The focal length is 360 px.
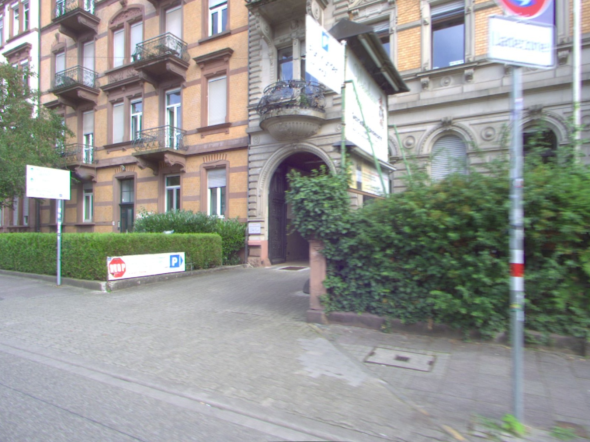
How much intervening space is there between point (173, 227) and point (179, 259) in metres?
2.84

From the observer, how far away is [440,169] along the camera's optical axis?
10744 millimetres

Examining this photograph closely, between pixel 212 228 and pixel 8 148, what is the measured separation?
8.58m

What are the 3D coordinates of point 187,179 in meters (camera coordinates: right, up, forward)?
(-4.59, 1.69, 15.67)

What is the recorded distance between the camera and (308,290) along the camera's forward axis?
26.1 feet

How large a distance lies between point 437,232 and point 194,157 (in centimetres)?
1272

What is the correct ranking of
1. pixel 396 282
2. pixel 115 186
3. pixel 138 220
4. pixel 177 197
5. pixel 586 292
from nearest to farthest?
pixel 586 292 → pixel 396 282 → pixel 138 220 → pixel 177 197 → pixel 115 186

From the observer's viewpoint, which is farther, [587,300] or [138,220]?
[138,220]

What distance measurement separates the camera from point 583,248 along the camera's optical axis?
4116 mm

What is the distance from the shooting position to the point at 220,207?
15060 millimetres

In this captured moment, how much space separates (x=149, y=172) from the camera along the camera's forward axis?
16.9 metres

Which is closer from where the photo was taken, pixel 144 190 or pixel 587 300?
pixel 587 300

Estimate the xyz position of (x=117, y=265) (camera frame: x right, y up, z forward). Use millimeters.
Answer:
(-4461, -1086, 9247)

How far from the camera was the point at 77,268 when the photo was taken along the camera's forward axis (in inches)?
381

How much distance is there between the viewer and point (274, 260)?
1413 centimetres

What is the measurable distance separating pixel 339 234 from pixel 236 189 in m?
9.42

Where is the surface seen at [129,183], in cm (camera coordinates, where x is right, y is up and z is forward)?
(-836, 183, 1868)

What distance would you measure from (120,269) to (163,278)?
1.30 m

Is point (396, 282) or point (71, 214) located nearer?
point (396, 282)

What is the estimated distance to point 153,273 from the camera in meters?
10.2

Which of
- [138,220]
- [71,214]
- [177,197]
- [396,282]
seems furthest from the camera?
[71,214]

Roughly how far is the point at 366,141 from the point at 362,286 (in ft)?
9.31

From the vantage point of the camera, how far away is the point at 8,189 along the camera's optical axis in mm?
14969
